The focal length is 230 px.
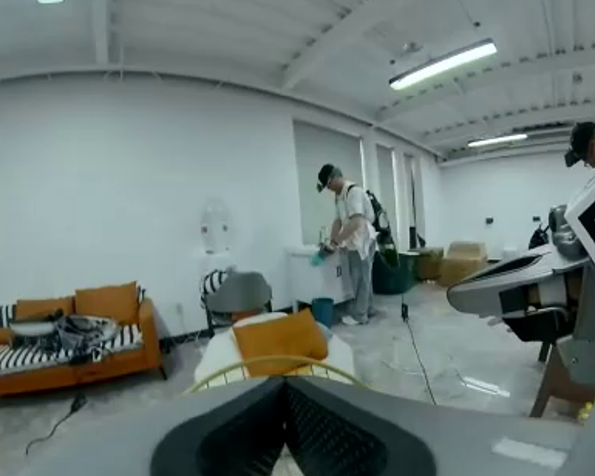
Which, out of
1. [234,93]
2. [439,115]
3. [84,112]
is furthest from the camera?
[439,115]

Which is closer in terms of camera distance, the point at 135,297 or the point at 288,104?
the point at 135,297

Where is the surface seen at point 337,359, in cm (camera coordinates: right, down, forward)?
(24.3, 70.0, 124.3)

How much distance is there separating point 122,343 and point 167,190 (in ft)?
4.566

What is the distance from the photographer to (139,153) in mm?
1850

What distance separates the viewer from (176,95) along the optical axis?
2043 millimetres

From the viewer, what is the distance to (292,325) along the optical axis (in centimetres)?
142.3

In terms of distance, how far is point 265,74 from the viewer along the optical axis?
8.049 feet

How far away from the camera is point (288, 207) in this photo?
2.807 m

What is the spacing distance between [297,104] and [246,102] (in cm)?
75.4

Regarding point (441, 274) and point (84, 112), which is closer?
point (84, 112)

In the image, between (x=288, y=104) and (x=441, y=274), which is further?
(x=441, y=274)

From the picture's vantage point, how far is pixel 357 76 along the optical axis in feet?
8.760

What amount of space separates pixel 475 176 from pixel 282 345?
20.547ft

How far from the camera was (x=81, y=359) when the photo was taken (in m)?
1.001

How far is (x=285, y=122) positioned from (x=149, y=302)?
2515 millimetres

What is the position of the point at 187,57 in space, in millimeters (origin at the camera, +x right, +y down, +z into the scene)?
(-1054, -1845, 1937)

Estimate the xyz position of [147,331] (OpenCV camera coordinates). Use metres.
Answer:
(-1.009, 0.615, 1.313)

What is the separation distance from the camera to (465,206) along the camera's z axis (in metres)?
5.327

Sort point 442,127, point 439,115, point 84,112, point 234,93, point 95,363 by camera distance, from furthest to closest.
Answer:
point 442,127, point 439,115, point 234,93, point 84,112, point 95,363

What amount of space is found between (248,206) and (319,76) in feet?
6.060

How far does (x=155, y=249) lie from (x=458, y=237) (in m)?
6.510

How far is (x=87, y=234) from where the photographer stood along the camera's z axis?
157.1 cm
